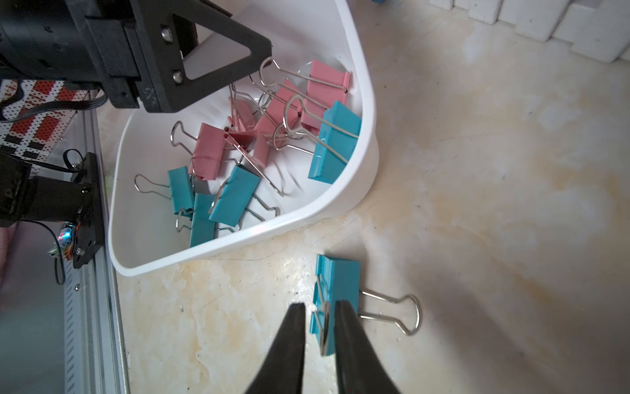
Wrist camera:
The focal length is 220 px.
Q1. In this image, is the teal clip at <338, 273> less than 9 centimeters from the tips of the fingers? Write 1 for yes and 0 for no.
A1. 1

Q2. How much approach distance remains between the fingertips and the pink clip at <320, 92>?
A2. 13.0 centimeters

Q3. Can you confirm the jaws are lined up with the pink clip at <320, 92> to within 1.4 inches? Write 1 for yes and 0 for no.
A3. 0

